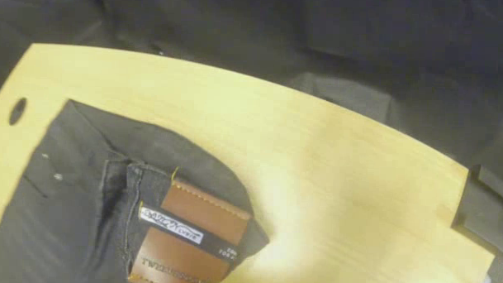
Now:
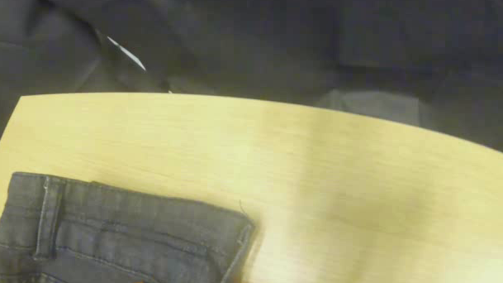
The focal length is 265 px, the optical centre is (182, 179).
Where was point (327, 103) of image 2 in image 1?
[300, 84]
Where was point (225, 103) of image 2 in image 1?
[137, 62]
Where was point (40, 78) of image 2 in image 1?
[52, 31]
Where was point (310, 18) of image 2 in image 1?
[276, 7]
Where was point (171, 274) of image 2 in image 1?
[78, 149]
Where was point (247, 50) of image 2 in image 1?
[223, 28]
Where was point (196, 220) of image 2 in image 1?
[98, 122]
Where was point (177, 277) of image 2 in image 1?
[80, 150]
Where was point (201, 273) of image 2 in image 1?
[91, 148]
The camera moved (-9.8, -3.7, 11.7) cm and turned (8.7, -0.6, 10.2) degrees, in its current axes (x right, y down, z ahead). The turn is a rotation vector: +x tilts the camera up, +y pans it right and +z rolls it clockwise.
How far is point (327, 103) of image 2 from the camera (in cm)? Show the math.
In image 1: (300, 84)
Lens distortion: too large to triangulate
Depth by eye ≈ 64.3 cm
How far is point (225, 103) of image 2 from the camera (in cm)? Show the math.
In image 1: (137, 62)
Lens distortion: too large to triangulate
Depth by eye ≈ 17.0 cm
